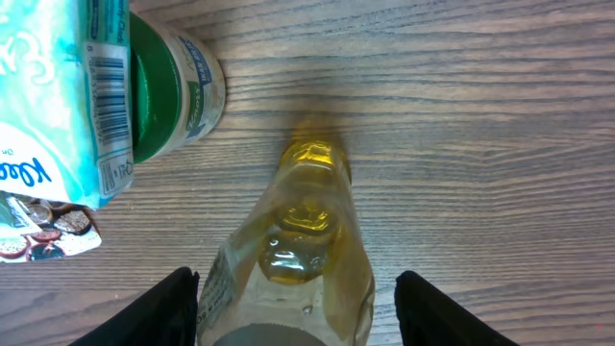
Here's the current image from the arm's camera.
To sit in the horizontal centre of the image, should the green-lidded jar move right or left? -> Right.
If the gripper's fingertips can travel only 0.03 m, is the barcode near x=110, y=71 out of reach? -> Yep.
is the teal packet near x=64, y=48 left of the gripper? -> Yep.
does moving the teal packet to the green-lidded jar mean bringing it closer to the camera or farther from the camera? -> Farther.
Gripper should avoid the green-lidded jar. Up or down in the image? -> Down.
